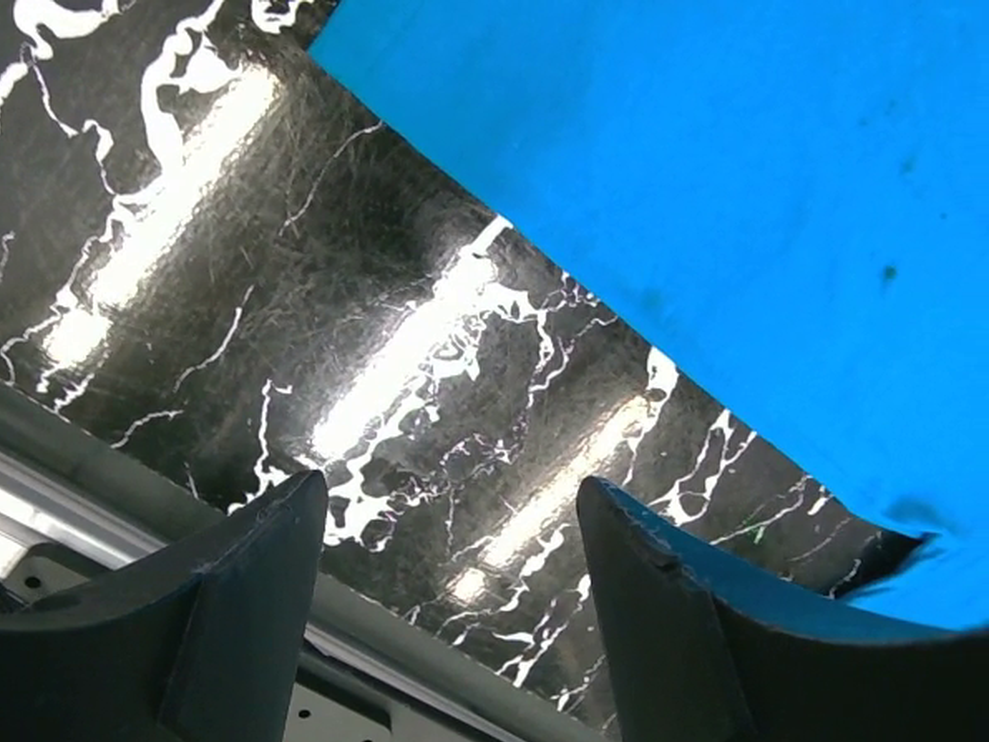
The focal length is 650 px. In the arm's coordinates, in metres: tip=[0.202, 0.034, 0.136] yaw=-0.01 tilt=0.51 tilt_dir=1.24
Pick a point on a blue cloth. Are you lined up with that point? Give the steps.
Blue cloth: pixel (759, 173)
Spot straight below the gripper: (401, 335)
Error right in the image ≈ 0.147 m
Error up in the image ≈ 0.064 m
Image right, in the arm's axes = (cos(yaw), sin(yaw)) = (cos(-0.01), sin(-0.01)) = (1.000, -0.010)
Image up, in the arm's axes = (-sin(yaw), cos(yaw)) = (0.010, 1.000)
Move = error right · image right + error up · image up = 0.147 · (1.000, -0.010) + 0.064 · (0.010, 1.000) = (0.148, 0.063) m
New position = tip + move = (0.202, 0.034) + (0.148, 0.063) = (0.350, 0.097) m
Distance to move = √(0.148² + 0.063²) = 0.161 m
Lined up (within 0.02 m)? 0.161 ≥ 0.02, so no
